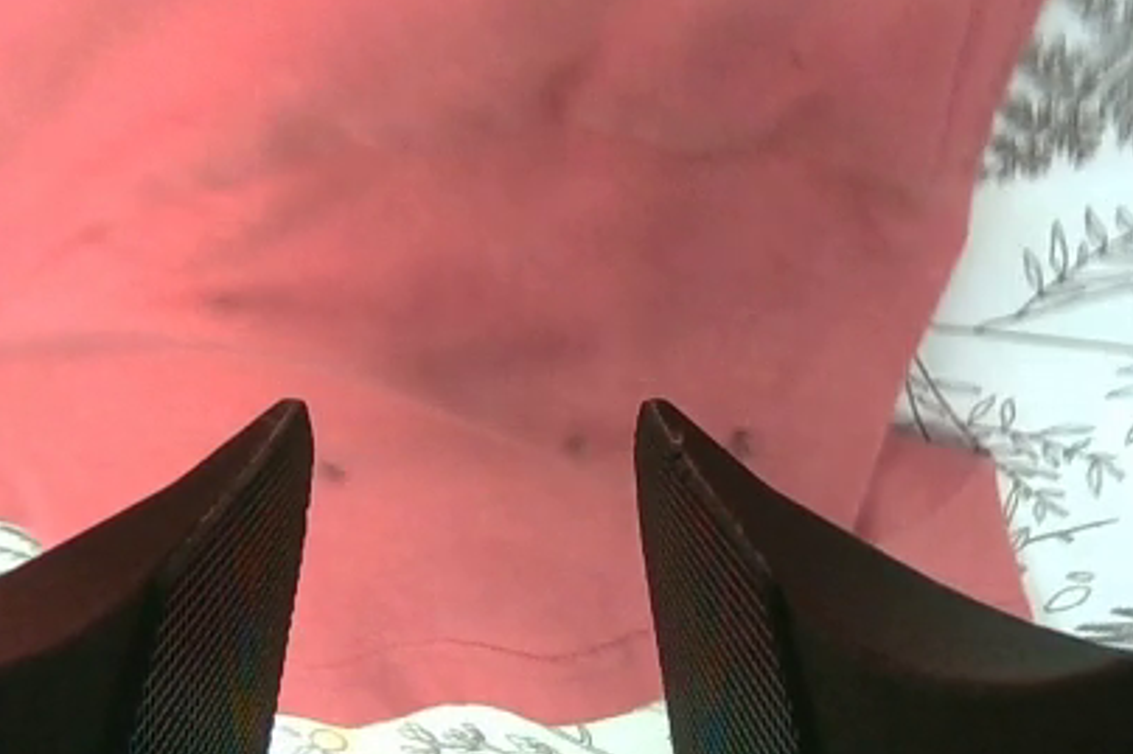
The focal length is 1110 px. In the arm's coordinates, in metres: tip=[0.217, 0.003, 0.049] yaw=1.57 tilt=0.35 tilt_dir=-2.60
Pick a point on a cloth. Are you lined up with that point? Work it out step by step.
Cloth: pixel (464, 18)
Going straight down, the gripper lands at: (519, 263)
Offset right in the picture ≈ -0.009 m
Offset up in the picture ≈ 0.042 m
Picture right, in the arm's axes = (cos(yaw), sin(yaw)) = (cos(1.57), sin(1.57)) = (0.001, 1.000)
Picture up, in the arm's axes = (-sin(yaw), cos(yaw)) = (-1.000, 0.001)
Move = offset right · picture right + offset up · picture up = -0.009 · (0.001, 1.000) + 0.042 · (-1.000, 0.001) = (-0.042, -0.009) m
Goal = tip + move = (0.217, 0.003) + (-0.042, -0.009) = (0.175, -0.006) m
Distance to move = √((-0.042)² + (-0.009)²) = 0.043 m
Lined up (within 0.02 m)? 0.043 ≥ 0.02, so no
